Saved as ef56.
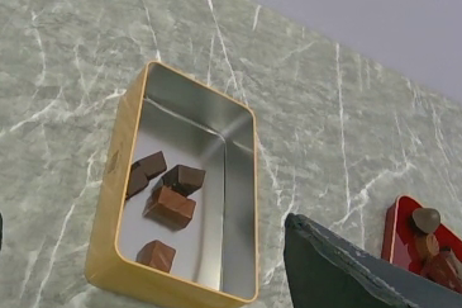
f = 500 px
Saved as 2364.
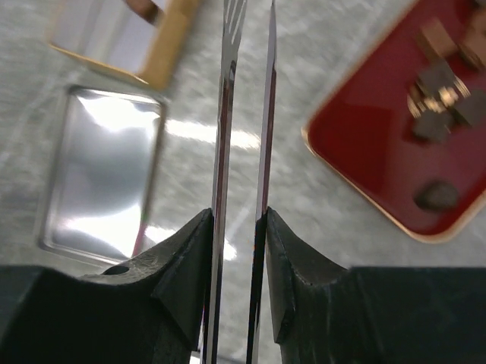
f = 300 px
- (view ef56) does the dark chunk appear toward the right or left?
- left
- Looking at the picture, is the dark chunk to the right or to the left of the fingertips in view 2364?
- right
